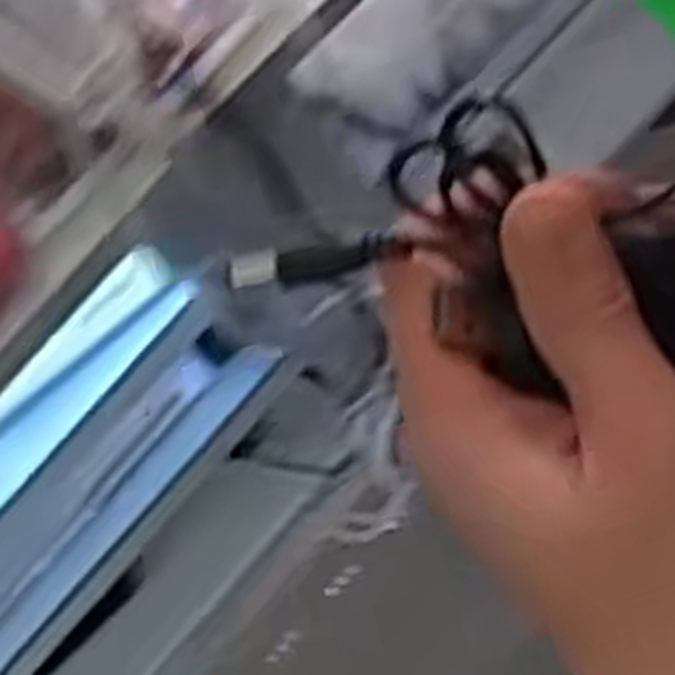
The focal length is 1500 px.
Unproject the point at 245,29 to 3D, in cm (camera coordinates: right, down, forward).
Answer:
(-2.6, -8.6, 42.1)

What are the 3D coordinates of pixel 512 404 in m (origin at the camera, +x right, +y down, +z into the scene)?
(0.035, 0.013, 0.303)

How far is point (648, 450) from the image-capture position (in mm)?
293

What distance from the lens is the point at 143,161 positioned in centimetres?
41.7

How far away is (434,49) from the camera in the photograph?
0.634 meters

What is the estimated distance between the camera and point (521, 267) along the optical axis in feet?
0.953

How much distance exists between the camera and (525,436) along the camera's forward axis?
29.9 cm

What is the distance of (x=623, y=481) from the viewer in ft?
0.966

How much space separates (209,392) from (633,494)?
60.5cm

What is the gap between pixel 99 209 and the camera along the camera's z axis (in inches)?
16.45

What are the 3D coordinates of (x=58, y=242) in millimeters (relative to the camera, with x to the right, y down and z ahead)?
(-75, -26, 417)

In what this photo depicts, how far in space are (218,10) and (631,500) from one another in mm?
198

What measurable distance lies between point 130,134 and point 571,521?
0.181 meters

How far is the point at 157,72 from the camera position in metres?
0.412

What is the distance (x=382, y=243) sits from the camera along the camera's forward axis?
308 millimetres

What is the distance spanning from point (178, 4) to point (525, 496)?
0.189 m
